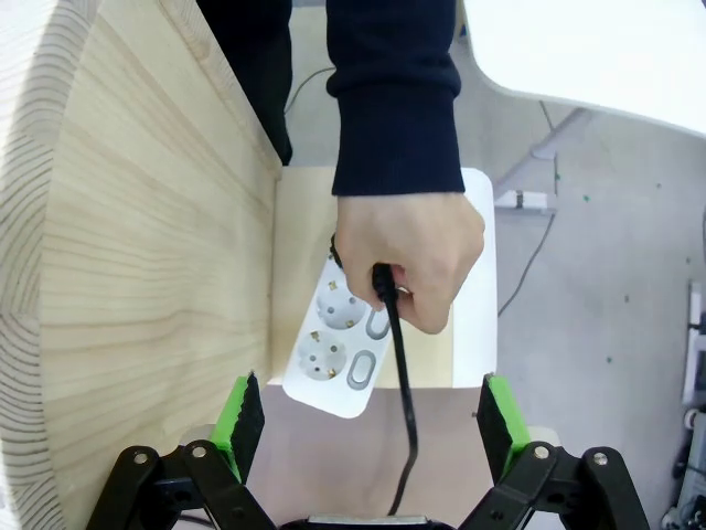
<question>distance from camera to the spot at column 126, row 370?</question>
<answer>Around 12 cm</answer>
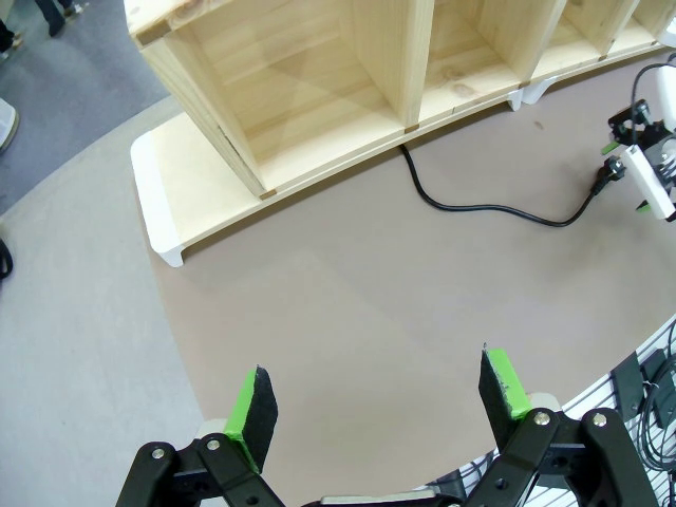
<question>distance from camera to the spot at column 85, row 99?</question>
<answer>Around 154 cm</answer>
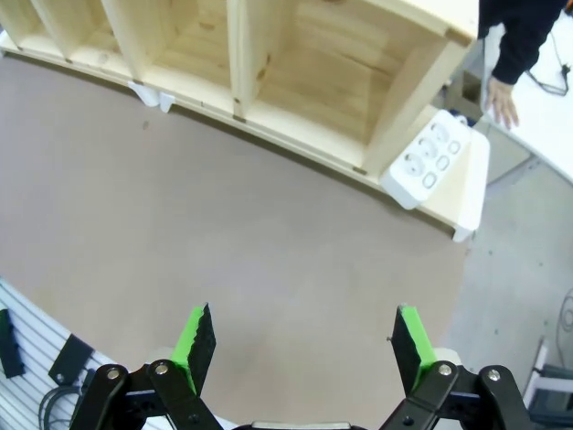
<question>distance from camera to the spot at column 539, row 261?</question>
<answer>Around 150 cm</answer>
